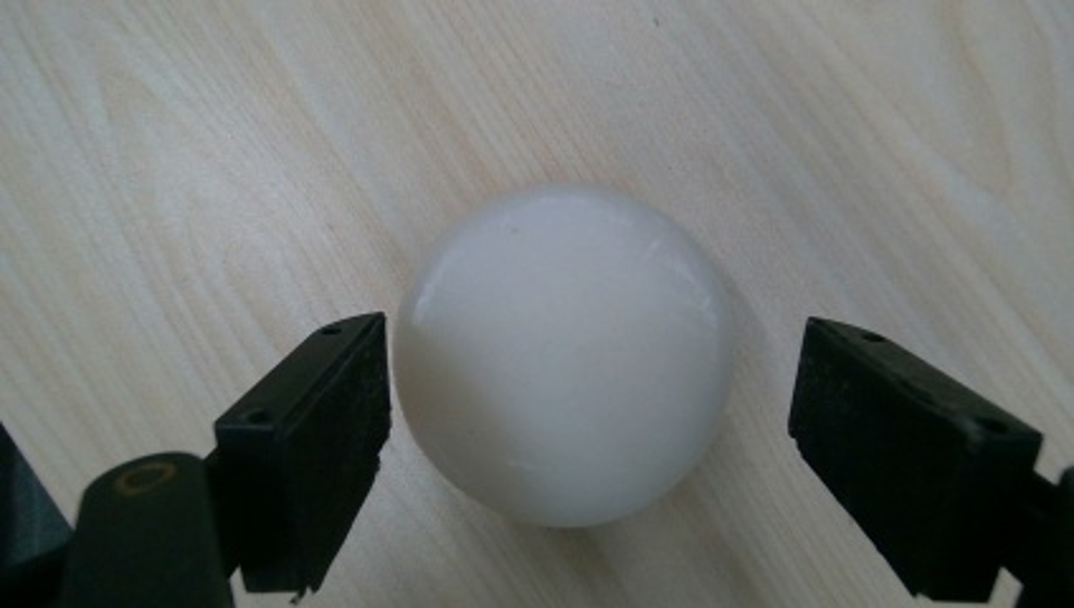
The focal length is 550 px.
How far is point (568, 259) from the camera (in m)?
0.10
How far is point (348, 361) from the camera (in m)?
0.08
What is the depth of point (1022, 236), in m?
0.13
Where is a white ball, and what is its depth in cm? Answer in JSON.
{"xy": [566, 323], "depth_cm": 9.8}
